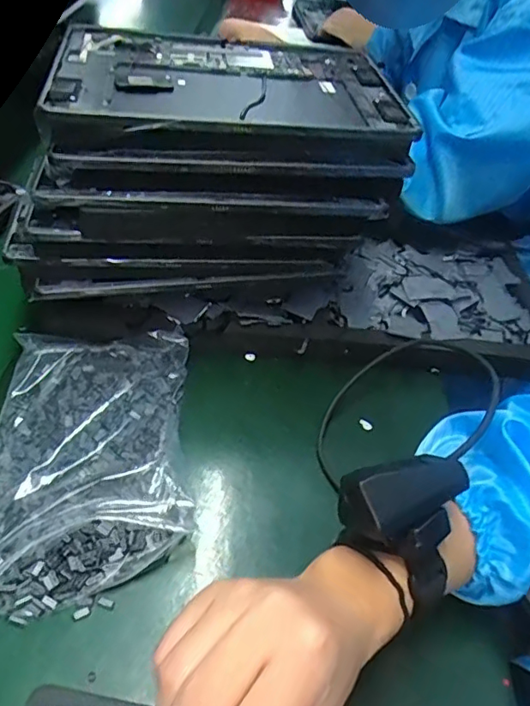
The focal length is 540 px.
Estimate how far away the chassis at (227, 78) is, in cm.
40.6
